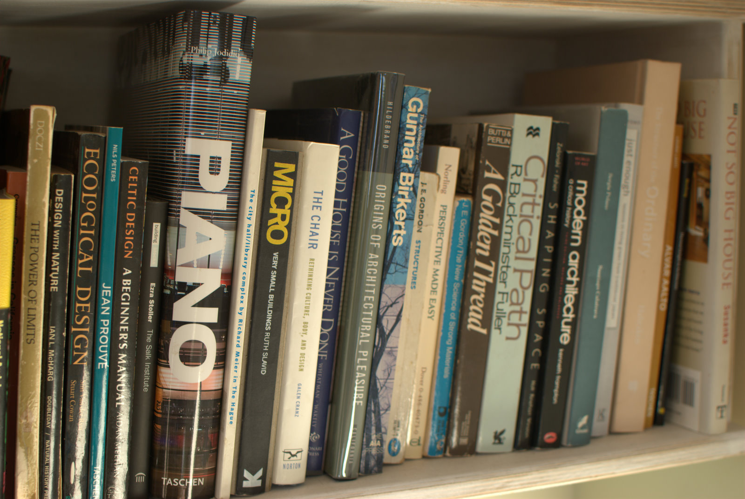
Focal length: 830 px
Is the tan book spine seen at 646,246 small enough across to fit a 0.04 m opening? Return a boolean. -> true
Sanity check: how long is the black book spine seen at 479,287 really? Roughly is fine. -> approx. 0.23 m
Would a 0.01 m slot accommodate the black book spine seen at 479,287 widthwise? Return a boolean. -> false
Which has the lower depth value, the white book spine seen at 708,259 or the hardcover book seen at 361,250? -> the hardcover book
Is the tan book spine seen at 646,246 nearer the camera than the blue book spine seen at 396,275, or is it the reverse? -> the blue book spine
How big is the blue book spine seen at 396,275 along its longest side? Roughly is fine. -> approx. 0.25 m
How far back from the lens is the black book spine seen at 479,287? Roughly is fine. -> approx. 0.57 m
